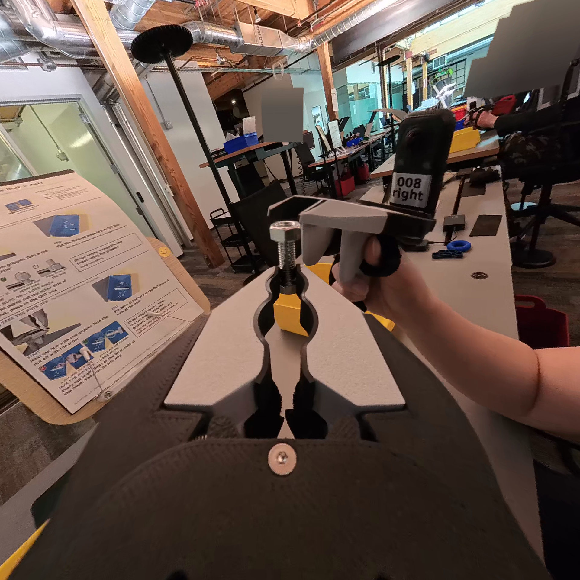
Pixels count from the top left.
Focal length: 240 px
Is pixel (146, 323) at less than 0.38 m from the camera? Answer yes or no.
Answer:
no
Please tell me the depth of pixel (140, 151) as seen from the camera. I need it in m. No need to be exact.
Answer:
4.1 m
Which is at a greater distance from the camera, pixel (195, 226) or pixel (491, 109)?
Answer:
pixel (195, 226)
Estimate the true distance between pixel (311, 40) and pixel (180, 29). I need it in m. No need to be exact.
Answer:
5.0 m
Could you tell me how far apart pixel (146, 323) and pixel (140, 151) really are in m? No need to be exact.
Answer:
4.9 m
